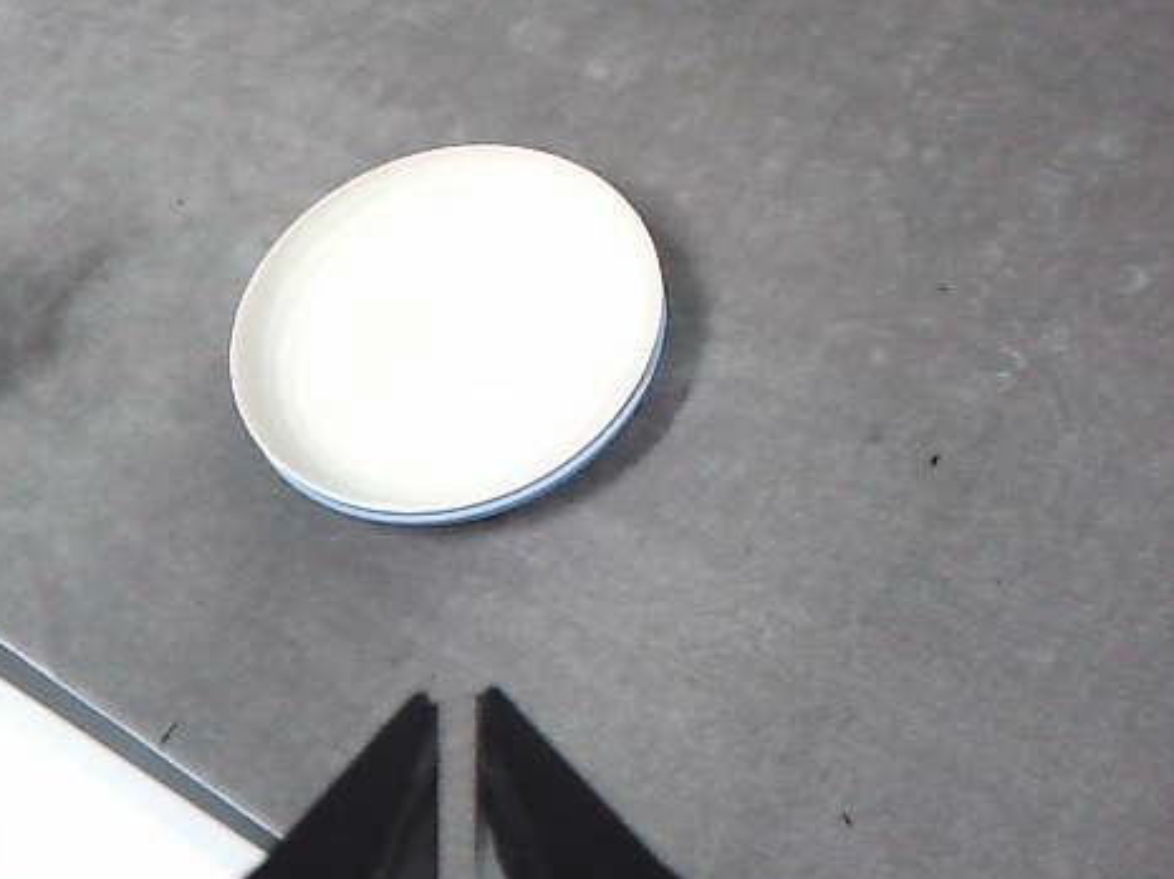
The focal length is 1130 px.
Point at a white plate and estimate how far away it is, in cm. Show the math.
Location: (445, 339)
Edges: (251, 434), (646, 236)
Apparent size = √((646 − 251)² + (434 − 236)²) = 442 px
Physical size ≈ 19.8 cm
Distance from the camera = focal length × physical size / apparent size = 1130 × 19.8 / 442 = 50.6 cm
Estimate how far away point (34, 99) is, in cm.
74.7
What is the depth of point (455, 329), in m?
0.54
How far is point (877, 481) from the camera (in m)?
0.45
